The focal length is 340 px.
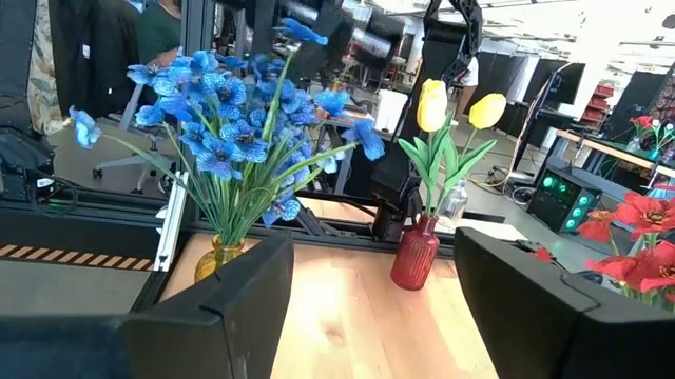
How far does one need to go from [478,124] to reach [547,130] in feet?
13.16

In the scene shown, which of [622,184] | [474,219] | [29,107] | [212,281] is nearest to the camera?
[212,281]

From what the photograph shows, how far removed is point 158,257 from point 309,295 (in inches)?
8.71

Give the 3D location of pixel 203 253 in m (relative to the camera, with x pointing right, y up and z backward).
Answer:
(-0.209, -0.104, -0.541)

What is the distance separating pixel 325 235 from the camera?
0.62 m

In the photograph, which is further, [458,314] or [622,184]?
[622,184]

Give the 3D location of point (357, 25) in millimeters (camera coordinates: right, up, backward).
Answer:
(19, 141, -299)

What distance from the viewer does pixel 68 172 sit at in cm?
230.5

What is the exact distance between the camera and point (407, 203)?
59.5 cm

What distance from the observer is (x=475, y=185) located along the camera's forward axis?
394.9 cm

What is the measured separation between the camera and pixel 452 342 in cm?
47.3

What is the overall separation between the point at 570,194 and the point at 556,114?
3.259 ft

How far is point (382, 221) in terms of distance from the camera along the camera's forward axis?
0.65 m

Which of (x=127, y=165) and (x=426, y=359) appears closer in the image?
(x=426, y=359)

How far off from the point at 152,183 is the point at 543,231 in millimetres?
3331

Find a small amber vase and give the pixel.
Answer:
[219,256]

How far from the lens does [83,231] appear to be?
0.54 meters

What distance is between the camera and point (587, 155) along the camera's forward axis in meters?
3.45
